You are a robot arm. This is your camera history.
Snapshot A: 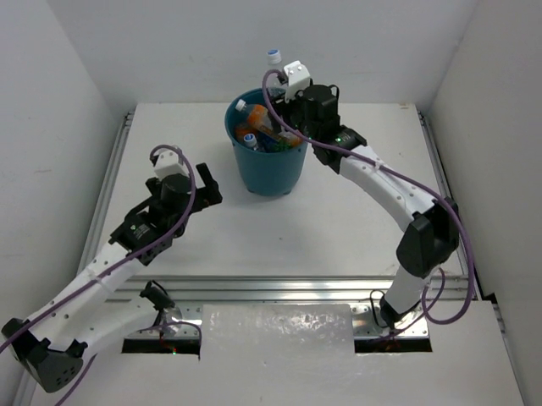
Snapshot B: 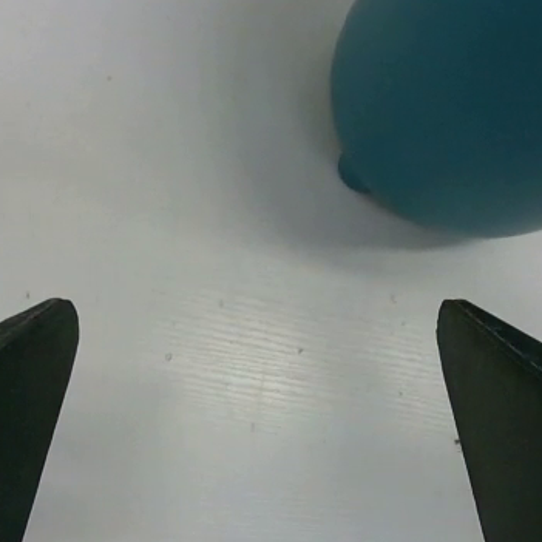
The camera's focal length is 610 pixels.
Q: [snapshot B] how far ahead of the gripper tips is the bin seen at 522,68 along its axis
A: 109 millimetres
